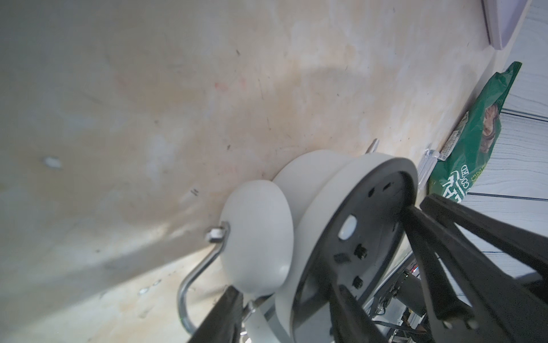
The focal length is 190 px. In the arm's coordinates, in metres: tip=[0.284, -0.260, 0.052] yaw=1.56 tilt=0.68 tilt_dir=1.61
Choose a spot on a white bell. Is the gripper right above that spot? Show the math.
White bell: at (255, 234)
Spot straight below the gripper: (280, 289)
Offset right in the picture ≈ -0.009 m
Offset up in the picture ≈ 0.035 m
Picture right, in the arm's axes = (cos(yaw), sin(yaw)) = (cos(1.56), sin(1.56)) = (0.011, 1.000)
Picture up, in the arm's axes = (-sin(yaw), cos(yaw)) = (-1.000, 0.011)
Move = offset right · picture right + offset up · picture up = -0.009 · (0.011, 1.000) + 0.035 · (-1.000, 0.011) = (-0.035, -0.009) m
Target = tip + move = (0.284, -0.260) + (-0.035, -0.009) = (0.249, -0.269) m
Length of the move = √((-0.035)² + (-0.009)²) = 0.036 m
Lined up (within 0.02 m)? 0.036 ≥ 0.02, so no
